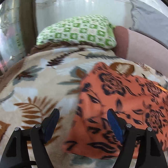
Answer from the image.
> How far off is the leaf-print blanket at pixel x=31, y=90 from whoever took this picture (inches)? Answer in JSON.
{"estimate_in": 8.0}
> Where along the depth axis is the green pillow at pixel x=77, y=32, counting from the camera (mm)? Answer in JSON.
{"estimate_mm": 359}
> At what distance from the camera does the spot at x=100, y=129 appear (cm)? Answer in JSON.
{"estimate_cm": 11.6}
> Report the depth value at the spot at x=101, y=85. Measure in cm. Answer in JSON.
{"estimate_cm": 17.9}
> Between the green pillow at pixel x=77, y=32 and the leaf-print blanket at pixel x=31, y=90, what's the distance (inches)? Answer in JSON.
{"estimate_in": 14.2}
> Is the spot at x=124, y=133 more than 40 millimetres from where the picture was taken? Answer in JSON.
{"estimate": true}
